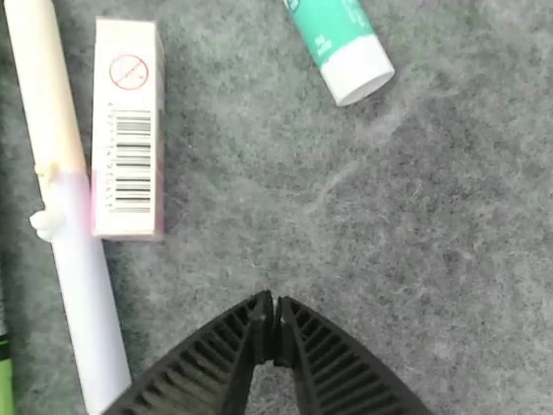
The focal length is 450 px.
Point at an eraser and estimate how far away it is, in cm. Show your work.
Position in the image: (127, 128)
Edge pixels: (127, 20), (127, 239)
Size in the image = 239 − 20 = 219 px
True size ≈ 6.8 cm
Depth = focal length × true size ÷ size in the image = 450 × 6.8 ÷ 219 = 14.0 cm
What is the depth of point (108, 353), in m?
0.134
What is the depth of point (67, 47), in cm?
14.9
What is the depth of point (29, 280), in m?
0.142
